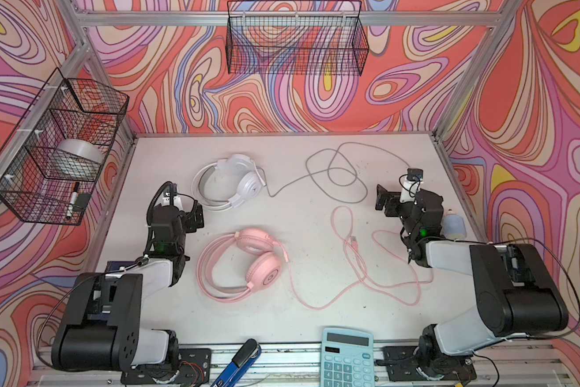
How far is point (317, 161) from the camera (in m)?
1.158
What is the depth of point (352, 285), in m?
0.876
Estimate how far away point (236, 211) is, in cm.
101.2
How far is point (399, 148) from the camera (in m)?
1.215
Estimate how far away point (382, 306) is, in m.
0.840
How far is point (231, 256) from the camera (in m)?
0.921
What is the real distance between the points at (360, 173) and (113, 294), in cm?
85.8
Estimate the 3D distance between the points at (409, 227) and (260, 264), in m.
0.376
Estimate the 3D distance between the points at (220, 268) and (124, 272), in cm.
41.4
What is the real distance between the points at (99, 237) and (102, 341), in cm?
67.4
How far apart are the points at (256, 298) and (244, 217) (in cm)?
25.5
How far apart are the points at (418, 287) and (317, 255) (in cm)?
27.8
